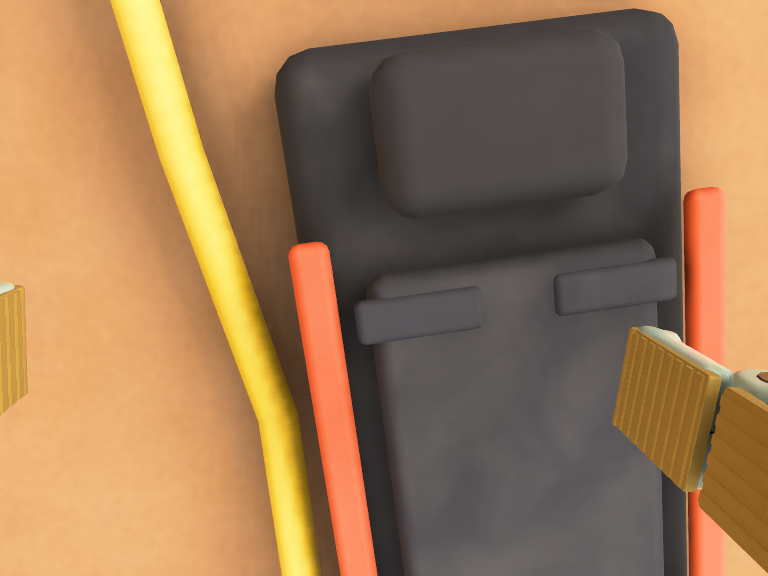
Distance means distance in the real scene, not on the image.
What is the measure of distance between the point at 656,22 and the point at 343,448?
7.42 inches

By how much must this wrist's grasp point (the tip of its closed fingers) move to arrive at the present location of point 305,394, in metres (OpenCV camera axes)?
(-0.020, 0.025, 0.086)

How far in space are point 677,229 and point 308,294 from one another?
143mm

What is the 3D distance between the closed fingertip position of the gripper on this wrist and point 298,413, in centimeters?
9.7

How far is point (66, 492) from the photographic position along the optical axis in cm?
28.6

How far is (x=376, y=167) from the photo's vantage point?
23.5 centimetres

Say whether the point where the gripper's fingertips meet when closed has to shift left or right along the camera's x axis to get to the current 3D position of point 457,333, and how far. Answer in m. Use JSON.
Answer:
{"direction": "right", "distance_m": 0.040}

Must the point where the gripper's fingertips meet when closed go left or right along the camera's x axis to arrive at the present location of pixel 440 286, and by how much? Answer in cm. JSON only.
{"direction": "right", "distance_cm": 3.3}

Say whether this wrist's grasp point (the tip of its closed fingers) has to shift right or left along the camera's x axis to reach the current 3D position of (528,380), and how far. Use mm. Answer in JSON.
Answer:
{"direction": "right", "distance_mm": 66}

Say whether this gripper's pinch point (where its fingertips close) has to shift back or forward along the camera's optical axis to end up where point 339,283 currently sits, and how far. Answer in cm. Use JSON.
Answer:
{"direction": "forward", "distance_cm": 4.6}

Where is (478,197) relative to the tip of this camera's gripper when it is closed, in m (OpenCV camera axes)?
(0.045, -0.051, 0.020)

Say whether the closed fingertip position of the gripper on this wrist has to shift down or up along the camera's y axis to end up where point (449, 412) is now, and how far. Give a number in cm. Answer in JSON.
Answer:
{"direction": "down", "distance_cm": 2.4}

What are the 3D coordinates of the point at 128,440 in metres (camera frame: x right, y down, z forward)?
(-0.109, 0.065, 0.283)

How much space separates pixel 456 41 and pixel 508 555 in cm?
19.2

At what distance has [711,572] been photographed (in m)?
0.27

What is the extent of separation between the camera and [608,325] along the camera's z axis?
0.24m

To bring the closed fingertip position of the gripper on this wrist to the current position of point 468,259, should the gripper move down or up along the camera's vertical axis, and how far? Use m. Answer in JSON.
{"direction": "up", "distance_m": 0.031}

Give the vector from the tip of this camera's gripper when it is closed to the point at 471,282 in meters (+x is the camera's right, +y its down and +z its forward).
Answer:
(0.044, -0.023, 0.031)

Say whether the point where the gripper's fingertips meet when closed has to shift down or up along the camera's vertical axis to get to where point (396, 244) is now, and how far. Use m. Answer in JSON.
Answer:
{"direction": "up", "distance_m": 0.037}

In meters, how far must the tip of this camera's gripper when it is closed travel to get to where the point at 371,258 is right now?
0.06
